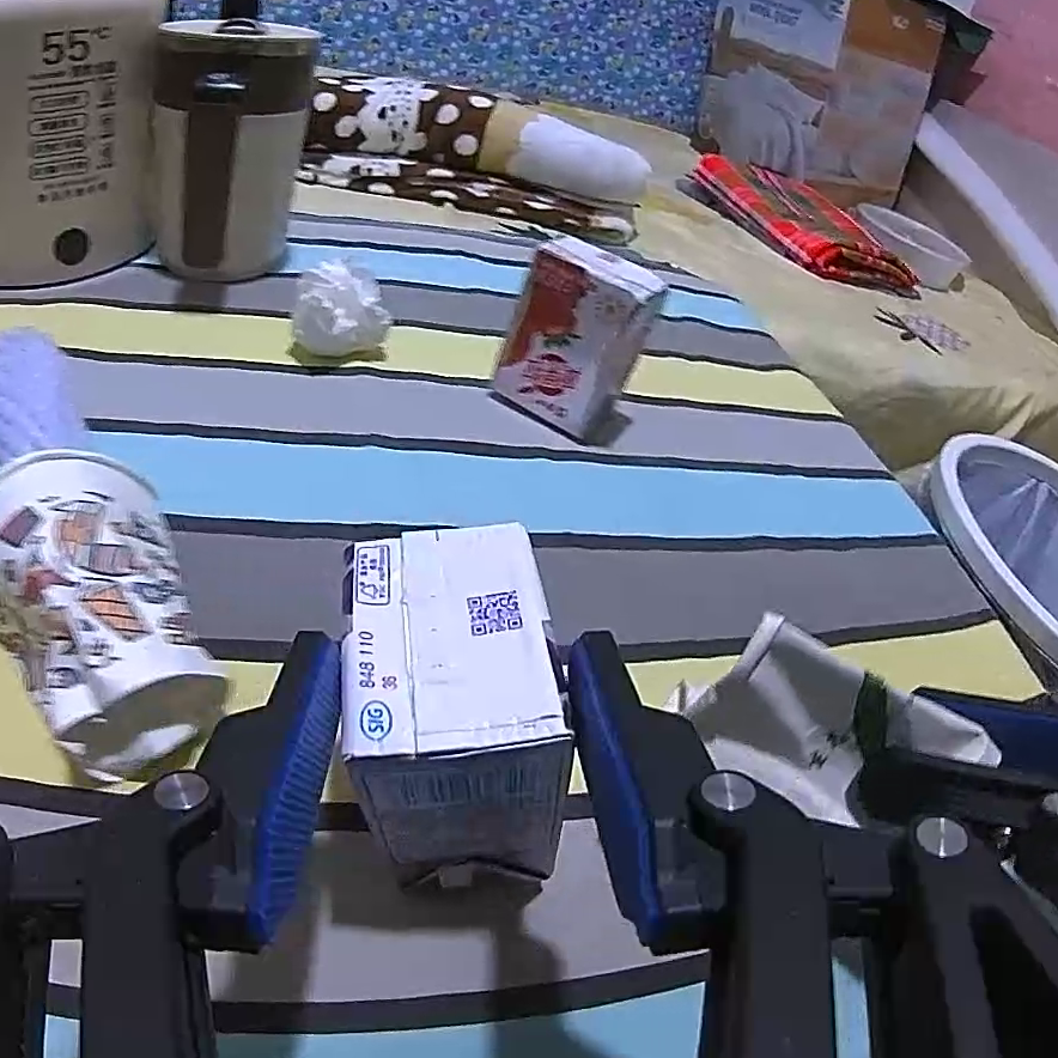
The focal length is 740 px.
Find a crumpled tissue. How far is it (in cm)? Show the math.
Location: (336, 310)
Edge pixels: (326, 261), (349, 355)
Apparent span = √((349 - 326)² + (355 - 261)²) = 97 px
Real span ≈ 4.4 cm
Distance = focal length × real span / apparent span = 740 × 4.4 / 97 = 33.6 cm
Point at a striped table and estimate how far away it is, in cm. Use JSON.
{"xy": [348, 484], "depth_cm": 26.4}
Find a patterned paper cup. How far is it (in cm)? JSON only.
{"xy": [73, 591], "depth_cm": 15.3}
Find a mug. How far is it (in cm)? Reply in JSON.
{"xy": [229, 149], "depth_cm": 29.8}
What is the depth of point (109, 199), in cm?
34.1
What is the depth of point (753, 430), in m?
0.357
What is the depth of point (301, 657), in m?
0.111
